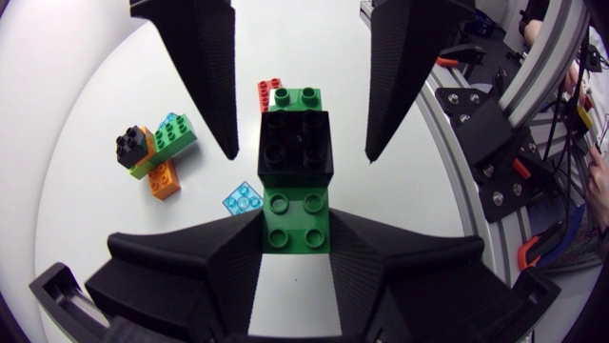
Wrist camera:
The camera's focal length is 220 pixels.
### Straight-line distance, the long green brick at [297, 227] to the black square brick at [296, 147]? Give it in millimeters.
About 39 mm.

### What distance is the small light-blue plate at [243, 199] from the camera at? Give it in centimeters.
Its depth is about 19.0 cm.

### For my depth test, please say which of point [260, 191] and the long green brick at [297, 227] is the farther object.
I'd go with point [260, 191].

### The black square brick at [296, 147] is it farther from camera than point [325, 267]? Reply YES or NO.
NO.

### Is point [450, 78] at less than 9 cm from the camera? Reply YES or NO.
NO.

